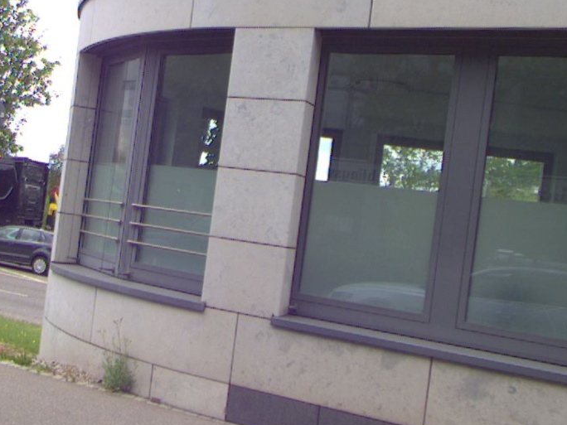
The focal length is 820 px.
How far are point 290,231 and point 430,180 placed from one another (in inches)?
38.9

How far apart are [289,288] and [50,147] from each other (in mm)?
35853

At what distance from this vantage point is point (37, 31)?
34.1m

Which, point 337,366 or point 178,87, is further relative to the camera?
point 178,87

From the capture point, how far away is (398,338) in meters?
5.68

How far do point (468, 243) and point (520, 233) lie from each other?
0.31 m

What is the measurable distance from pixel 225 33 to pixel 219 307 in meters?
2.04

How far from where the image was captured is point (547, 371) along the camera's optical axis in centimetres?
534

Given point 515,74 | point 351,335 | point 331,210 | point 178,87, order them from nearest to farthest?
point 351,335, point 331,210, point 515,74, point 178,87

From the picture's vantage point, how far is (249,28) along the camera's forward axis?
19.9 ft

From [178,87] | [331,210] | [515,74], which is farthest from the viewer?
[178,87]

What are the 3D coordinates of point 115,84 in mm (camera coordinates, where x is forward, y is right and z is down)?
(7815, -1625, -1209)

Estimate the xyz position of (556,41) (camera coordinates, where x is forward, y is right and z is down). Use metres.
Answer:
(5.49, 1.65, -1.03)

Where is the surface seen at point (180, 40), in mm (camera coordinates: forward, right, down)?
(6563, -833, -1338)

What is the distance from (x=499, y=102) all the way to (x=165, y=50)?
264 cm

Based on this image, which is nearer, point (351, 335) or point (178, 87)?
point (351, 335)

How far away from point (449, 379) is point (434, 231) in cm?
93

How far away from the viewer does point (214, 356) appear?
6.00 m

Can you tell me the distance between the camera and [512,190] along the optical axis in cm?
565

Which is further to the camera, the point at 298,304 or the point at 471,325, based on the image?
the point at 298,304

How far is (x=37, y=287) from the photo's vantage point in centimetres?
2262

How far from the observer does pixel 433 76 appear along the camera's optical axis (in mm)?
7944

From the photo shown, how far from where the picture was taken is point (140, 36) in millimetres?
6561
